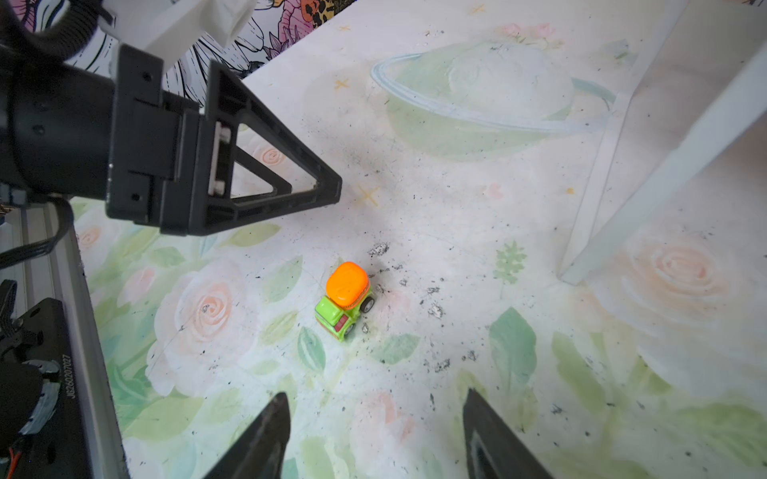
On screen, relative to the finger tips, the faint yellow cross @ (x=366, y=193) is higher.
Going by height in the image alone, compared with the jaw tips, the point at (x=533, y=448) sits lower.
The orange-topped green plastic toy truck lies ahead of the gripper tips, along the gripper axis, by 0.091 m.
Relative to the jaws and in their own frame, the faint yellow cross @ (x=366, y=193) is 0.007 m left, 0.016 m up and 0.202 m forward.
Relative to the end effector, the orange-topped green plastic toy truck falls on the left.
